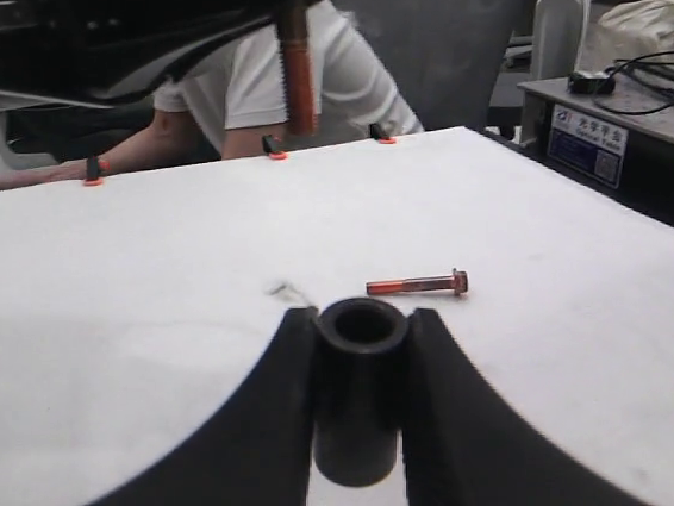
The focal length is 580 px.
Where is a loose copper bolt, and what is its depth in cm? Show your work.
Location: (417, 282)
Opposite edges: (367, 282), (467, 282)
Span in pixels = 467 - 367 = 100 px
True span ≈ 7.2 cm
Depth = focal length · true span / span in pixels = 580 · 7.2 / 100 = 41.8 cm
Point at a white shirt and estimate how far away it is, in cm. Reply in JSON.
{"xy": [249, 91], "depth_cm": 72.6}
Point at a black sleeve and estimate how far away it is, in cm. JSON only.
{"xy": [357, 381], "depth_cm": 10.2}
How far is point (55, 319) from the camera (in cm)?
38.2
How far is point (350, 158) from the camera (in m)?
0.677
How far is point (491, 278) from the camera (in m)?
0.445
